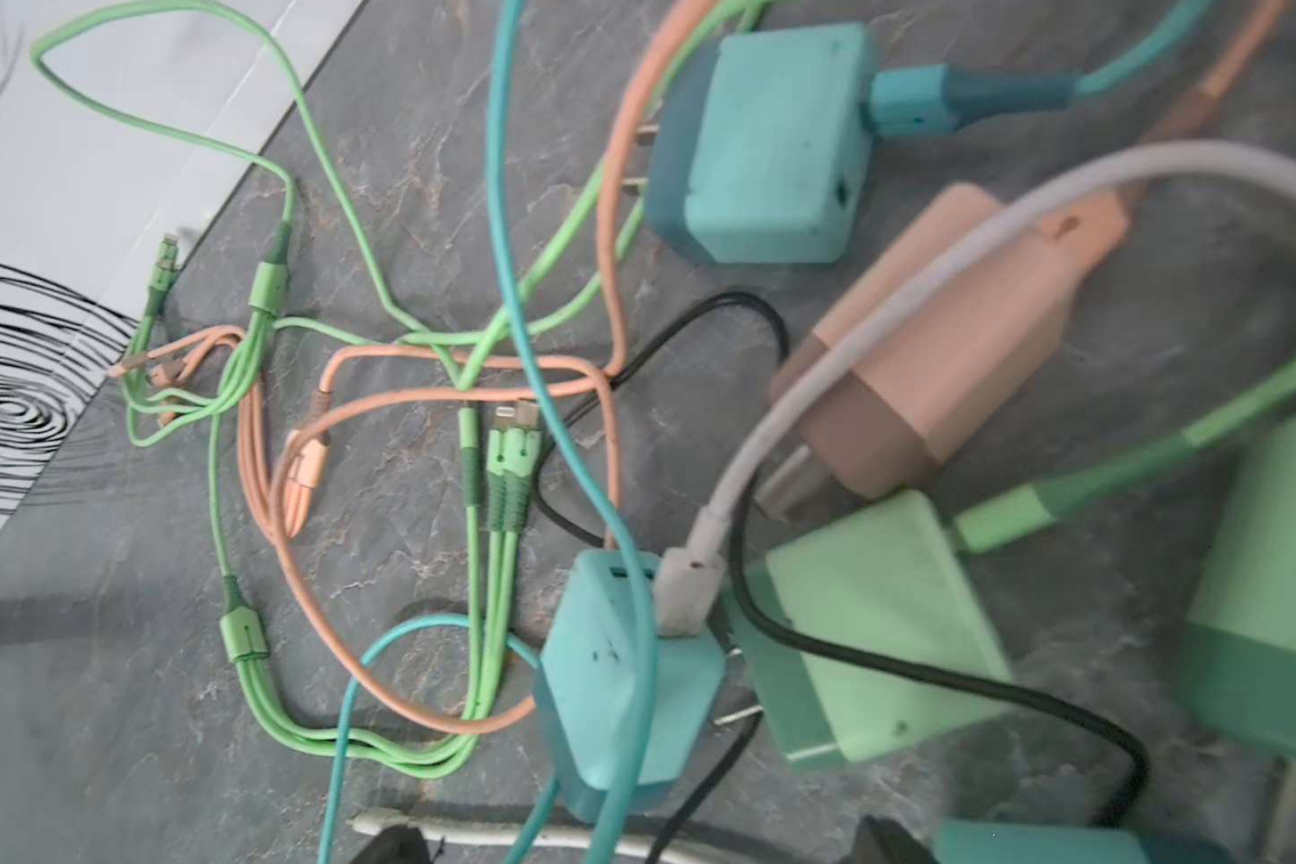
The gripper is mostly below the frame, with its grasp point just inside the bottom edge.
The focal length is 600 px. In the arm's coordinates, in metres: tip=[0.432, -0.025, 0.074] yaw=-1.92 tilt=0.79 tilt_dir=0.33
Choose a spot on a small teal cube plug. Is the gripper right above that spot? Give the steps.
Small teal cube plug: at (627, 683)
Going straight down, the gripper lands at: (768, 754)
Gap right in the image ≈ -0.014 m
Gap up in the image ≈ 0.020 m
Image right, in the arm's axes = (cos(yaw), sin(yaw)) = (cos(-1.92), sin(-1.92)) = (-0.342, -0.940)
Image up, in the arm's axes = (-sin(yaw), cos(yaw)) = (0.940, -0.342)
Move = gap right × image right + gap up × image up = -0.014 × (-0.342, -0.940) + 0.020 × (0.940, -0.342) = (0.024, 0.006) m
Target = tip + move = (0.432, -0.025) + (0.024, 0.006) = (0.456, -0.019) m
Length of the move = √(0.024² + 0.006²) = 0.025 m
Lined up (within 0.02 m)? 0.025 ≥ 0.02, so no
